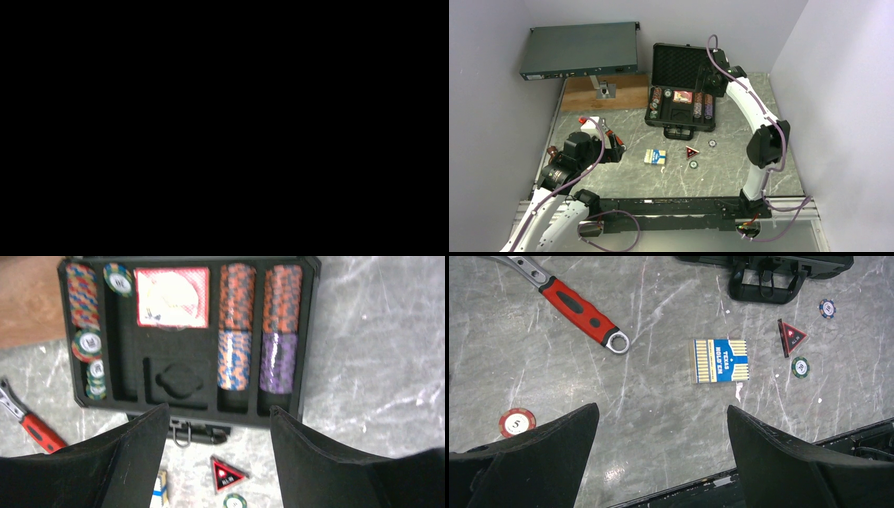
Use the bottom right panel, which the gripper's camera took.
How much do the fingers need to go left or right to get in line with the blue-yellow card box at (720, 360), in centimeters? 8.0 centimeters to the right
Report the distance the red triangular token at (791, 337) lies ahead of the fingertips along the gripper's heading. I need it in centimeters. 24.2 centimeters
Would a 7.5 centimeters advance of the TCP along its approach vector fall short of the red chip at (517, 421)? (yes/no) No
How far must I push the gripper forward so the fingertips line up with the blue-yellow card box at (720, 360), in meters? 0.165 meters
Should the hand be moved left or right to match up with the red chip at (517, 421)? Left
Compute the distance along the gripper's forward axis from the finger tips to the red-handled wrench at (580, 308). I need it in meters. 0.182 meters
